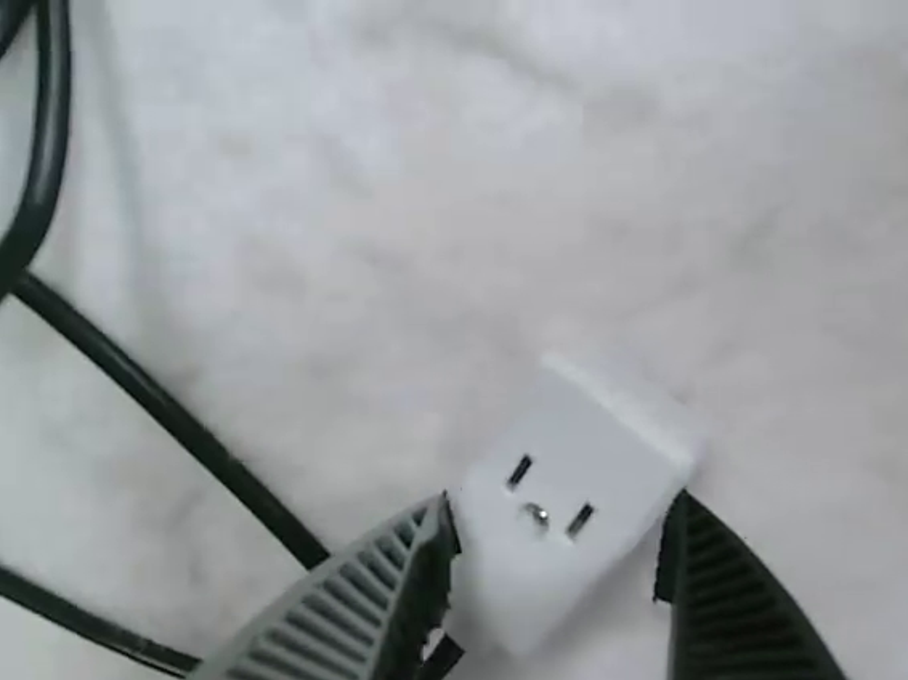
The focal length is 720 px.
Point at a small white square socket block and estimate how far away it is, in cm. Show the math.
Position in the image: (557, 501)
Endpoints: (480, 458), (619, 559)
Span in pixels = √((619 − 480)² + (559 − 458)²) = 172 px
True span ≈ 3.1 cm
Depth = focal length × true span ÷ span in pixels = 720 × 3.1 ÷ 172 = 13.0 cm
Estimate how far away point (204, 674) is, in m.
0.086
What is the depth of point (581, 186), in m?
0.118
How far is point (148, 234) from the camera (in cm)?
13.2
